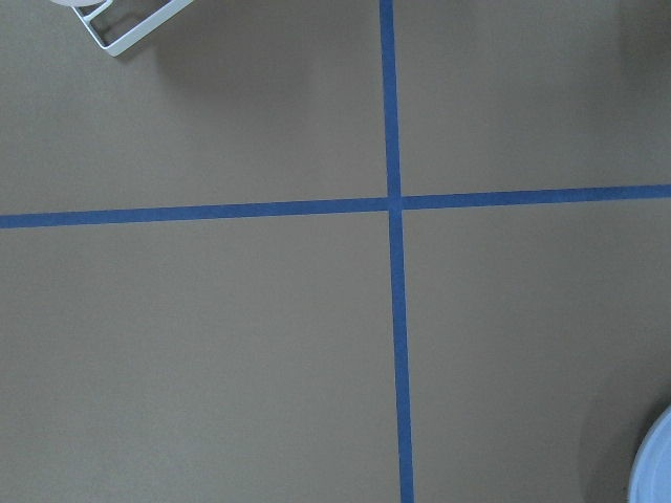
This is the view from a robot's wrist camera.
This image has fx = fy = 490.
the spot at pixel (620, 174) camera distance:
354 mm.
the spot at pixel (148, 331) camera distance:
366 mm.
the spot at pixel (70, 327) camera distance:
367 mm.
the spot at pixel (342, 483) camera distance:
364 mm.
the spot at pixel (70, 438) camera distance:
369 mm.
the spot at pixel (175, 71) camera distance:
361 mm.
